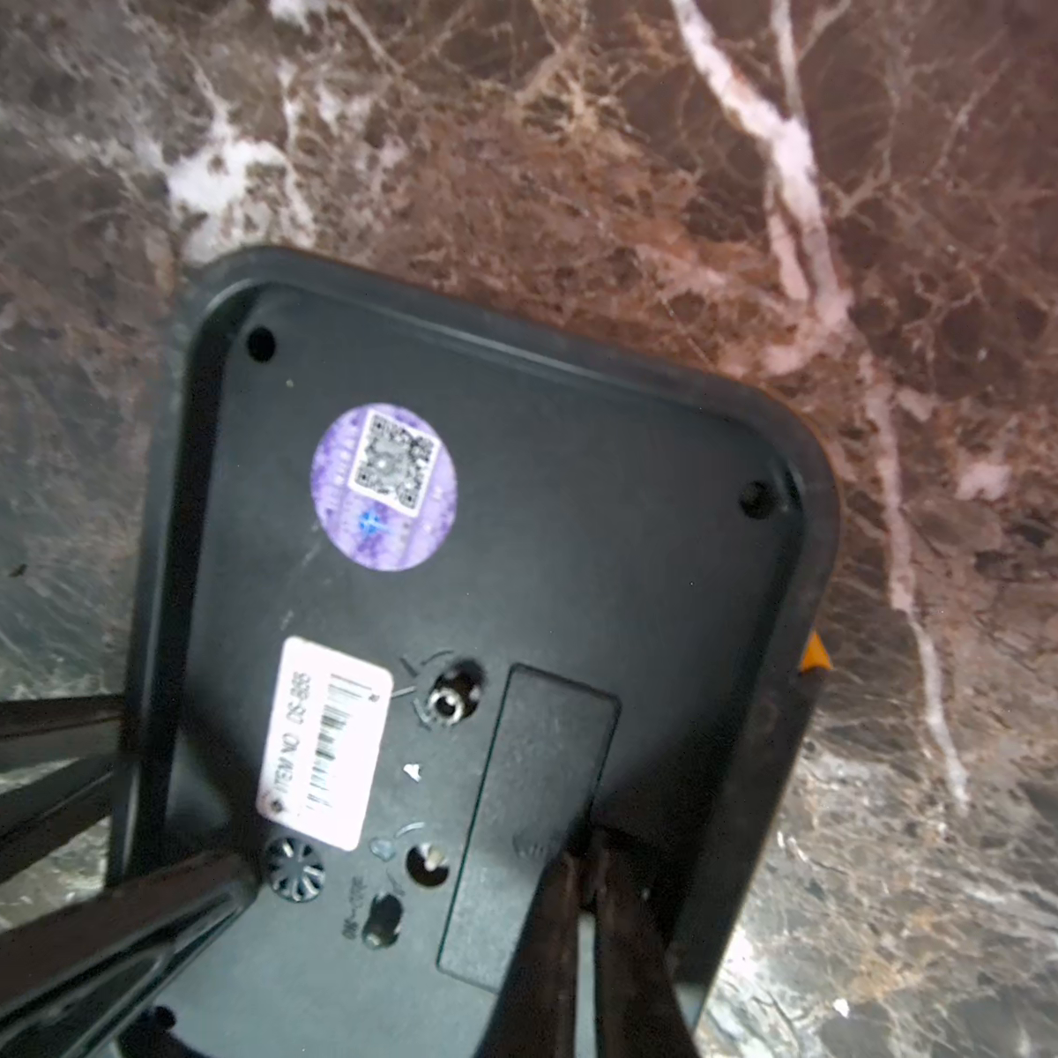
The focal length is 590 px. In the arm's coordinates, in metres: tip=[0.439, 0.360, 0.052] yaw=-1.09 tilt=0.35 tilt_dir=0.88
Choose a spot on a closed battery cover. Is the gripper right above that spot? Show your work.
Closed battery cover: pixel (530, 804)
Going straight down, the gripper lands at: (609, 765)
Gap right in the picture ≈ -0.009 m
Gap up in the picture ≈ 0.010 m, ignoring height (the point only appears below the landing spot because of the viewpoint)
Picture right, in the arm's axes = (cos(yaw), sin(yaw)) = (cos(-1.09), sin(-1.09)) = (0.462, -0.887)
Picture up, in the arm's axes = (-sin(yaw), cos(yaw)) = (0.887, 0.462)
Move = gap right × picture right + gap up × picture up = -0.009 × (0.462, -0.887) + 0.010 × (0.887, 0.462) = (0.005, 0.013) m
Goal = tip + move = (0.439, 0.360) + (0.005, 0.013) = (0.444, 0.373) m
Distance to move = √(0.005² + 0.013²) = 0.014 m
Lined up (within 0.02 m)? 0.014 < 0.02, so yes
